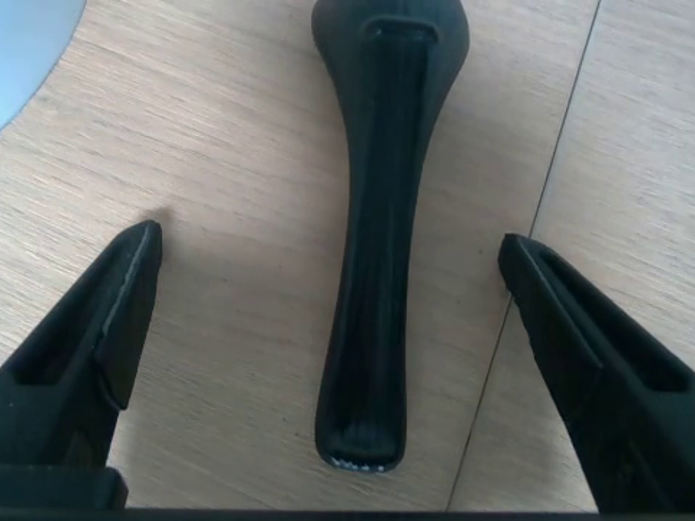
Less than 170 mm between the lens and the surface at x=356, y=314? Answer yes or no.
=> yes
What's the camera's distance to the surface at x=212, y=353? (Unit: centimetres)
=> 12.8 cm
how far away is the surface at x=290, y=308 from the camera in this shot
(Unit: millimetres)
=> 131 mm
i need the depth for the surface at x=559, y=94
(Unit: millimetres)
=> 152 mm
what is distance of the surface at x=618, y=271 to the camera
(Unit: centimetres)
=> 14.4 cm
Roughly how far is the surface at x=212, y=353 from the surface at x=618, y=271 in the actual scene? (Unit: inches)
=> 4.6 in
